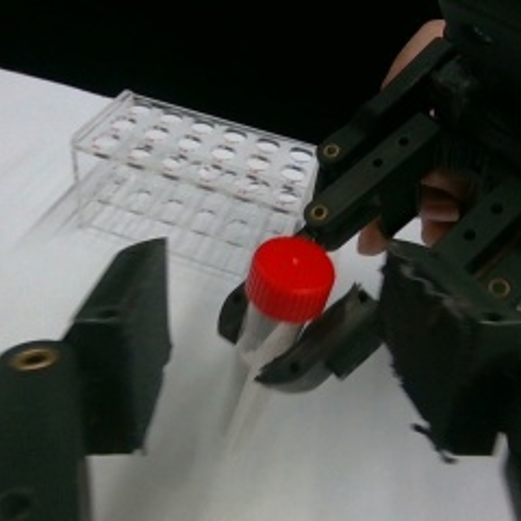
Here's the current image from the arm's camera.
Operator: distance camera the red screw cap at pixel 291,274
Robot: 0.116 m
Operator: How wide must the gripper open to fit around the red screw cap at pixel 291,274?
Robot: 0.020 m
